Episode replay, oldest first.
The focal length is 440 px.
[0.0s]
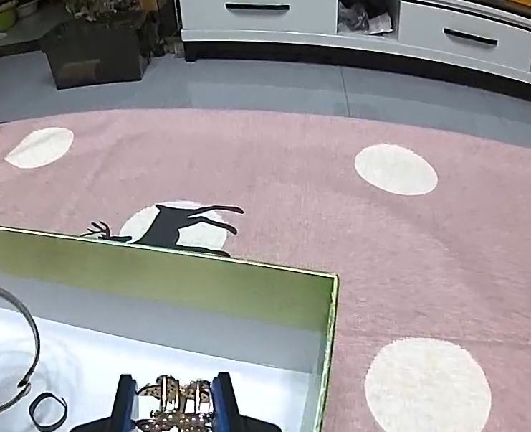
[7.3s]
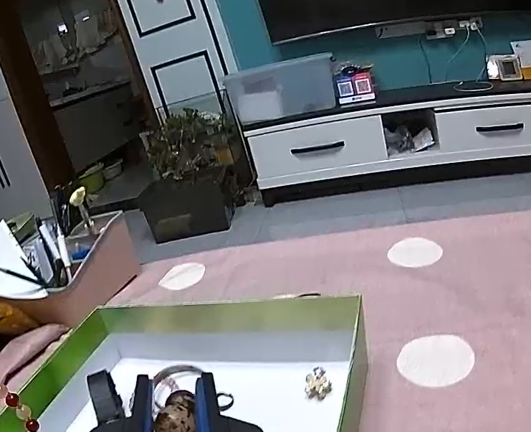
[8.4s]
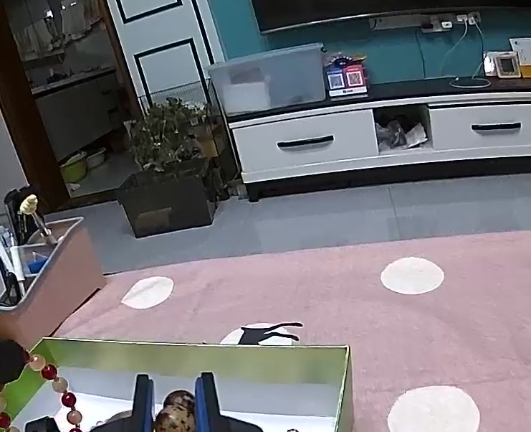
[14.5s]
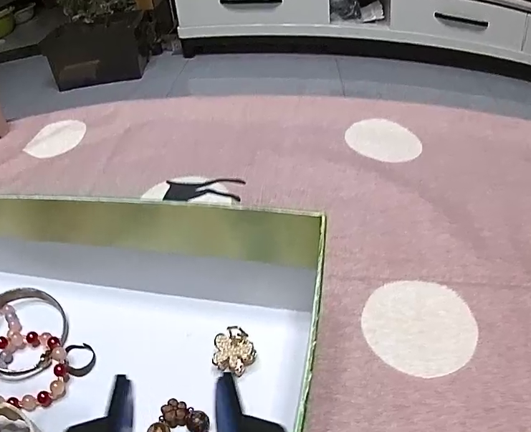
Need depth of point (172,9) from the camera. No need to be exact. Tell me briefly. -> Its depth is about 1.7m.
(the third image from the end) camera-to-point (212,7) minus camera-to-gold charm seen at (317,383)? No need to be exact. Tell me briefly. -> Approximately 1.7m.
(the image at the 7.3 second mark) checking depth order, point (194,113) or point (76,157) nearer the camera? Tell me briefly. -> Point (194,113), I think.
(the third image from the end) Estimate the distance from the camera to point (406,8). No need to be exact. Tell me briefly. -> The depth is 1.8m.
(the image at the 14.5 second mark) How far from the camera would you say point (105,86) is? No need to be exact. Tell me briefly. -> About 1.6m.
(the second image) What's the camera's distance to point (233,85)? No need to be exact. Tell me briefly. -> Approximately 1.9m.
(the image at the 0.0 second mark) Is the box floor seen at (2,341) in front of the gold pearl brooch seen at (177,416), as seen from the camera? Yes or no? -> no
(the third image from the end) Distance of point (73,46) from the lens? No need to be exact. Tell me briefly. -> Roughly 3.9m.
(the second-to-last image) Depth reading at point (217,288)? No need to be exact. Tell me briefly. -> Point (217,288) sits about 0.5m away.
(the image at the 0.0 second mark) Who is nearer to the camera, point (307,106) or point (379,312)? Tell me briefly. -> Point (379,312).
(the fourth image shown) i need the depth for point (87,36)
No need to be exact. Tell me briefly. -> 1.5m, roughly.
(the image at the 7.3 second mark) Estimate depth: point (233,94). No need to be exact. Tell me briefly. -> 1.9m from the camera.
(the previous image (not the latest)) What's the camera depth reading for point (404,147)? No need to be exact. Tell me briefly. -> Its depth is about 1.8m.
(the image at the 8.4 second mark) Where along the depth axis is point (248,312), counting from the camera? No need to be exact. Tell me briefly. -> Somewhere near 0.5m.
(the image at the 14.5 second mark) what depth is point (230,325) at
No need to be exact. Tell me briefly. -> Its depth is about 0.2m.
